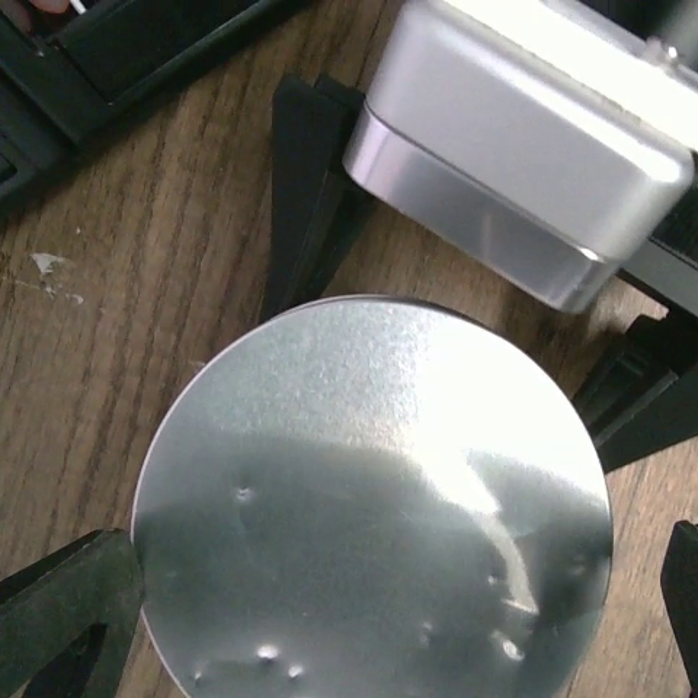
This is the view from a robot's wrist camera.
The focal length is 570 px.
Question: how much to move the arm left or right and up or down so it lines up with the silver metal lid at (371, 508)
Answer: left by 0.5cm, up by 0.7cm

